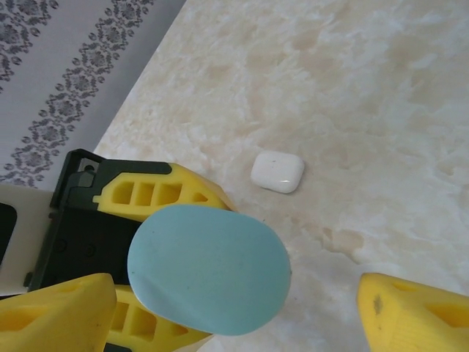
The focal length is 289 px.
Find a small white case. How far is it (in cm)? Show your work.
Pixel: (278, 172)
Opposite edges: (253, 163), (301, 178)
Apparent span = sqrt((301 - 253)^2 + (178 - 163)^2) = 50 px
Real span: about 5.7 cm
Distance = focal length * real span / apparent span = 289 * 5.7 / 50 = 32.9 cm
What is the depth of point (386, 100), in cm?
30.2
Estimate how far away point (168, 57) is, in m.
0.574
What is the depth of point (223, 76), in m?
0.458
